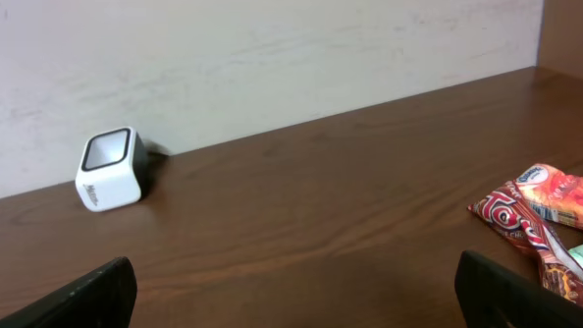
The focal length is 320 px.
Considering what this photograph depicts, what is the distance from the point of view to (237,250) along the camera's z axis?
358 mm

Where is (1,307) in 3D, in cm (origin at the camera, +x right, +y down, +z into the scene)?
(-33.2, 16.4, 35.9)

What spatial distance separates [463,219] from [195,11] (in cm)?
48.1

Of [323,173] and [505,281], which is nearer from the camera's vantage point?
[505,281]

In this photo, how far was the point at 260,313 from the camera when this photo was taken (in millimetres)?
283

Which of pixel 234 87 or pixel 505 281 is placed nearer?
pixel 505 281

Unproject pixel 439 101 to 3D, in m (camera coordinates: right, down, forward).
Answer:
(0.272, -0.115, 0.587)

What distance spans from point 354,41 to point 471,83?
256 millimetres

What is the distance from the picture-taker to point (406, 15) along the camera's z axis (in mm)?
555

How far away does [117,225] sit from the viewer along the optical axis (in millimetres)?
455

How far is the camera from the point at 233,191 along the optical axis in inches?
18.31

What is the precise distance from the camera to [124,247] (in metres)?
0.406

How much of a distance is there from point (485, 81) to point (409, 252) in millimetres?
484

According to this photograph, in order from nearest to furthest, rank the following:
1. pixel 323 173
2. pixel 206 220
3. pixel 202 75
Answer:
pixel 206 220, pixel 323 173, pixel 202 75

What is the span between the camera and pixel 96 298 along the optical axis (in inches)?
3.00

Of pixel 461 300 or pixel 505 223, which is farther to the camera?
pixel 505 223

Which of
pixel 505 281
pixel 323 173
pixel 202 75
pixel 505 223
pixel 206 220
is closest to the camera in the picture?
pixel 505 281

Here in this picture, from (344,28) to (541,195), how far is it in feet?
1.280

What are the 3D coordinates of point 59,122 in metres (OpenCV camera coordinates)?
(-0.414, -0.074, 0.562)

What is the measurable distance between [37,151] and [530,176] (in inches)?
29.91

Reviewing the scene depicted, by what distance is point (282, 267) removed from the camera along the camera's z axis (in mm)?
325

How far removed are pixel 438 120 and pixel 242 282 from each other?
404 mm

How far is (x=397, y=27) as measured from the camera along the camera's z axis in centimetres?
56.1
